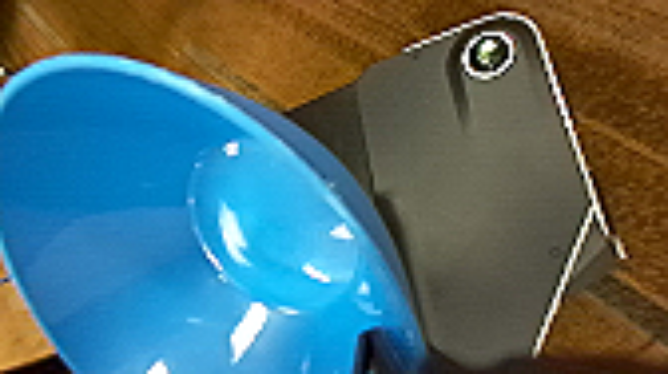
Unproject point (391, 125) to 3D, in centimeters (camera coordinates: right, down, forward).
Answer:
(7.8, -8.3, 48.2)

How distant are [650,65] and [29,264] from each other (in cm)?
83.3

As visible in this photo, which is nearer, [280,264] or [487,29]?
[280,264]

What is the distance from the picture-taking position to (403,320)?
0.101 metres

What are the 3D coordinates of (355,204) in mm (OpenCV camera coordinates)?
(6, 5, 101)

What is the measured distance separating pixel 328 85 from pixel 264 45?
0.234 m

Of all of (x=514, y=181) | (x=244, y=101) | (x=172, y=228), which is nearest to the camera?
(x=244, y=101)

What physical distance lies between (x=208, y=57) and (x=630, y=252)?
1.097 meters

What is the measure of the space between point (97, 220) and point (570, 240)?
391mm

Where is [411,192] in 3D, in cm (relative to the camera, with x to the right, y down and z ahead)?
(9.8, 0.8, 45.2)

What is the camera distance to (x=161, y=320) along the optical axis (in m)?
0.179

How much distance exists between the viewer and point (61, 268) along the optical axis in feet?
0.523

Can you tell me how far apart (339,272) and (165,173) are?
3.83 inches

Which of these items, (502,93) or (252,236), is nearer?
(252,236)

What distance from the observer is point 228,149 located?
0.559 feet

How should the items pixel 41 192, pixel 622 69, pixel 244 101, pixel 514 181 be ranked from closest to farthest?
pixel 244 101 < pixel 41 192 < pixel 514 181 < pixel 622 69

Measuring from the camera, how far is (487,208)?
0.403 m

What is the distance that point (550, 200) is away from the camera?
0.370m

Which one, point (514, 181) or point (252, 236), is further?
point (514, 181)

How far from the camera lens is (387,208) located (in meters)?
0.461

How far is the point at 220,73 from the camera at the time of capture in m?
1.034

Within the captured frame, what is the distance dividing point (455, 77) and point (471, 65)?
2.2 centimetres

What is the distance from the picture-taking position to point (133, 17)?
48.48 inches
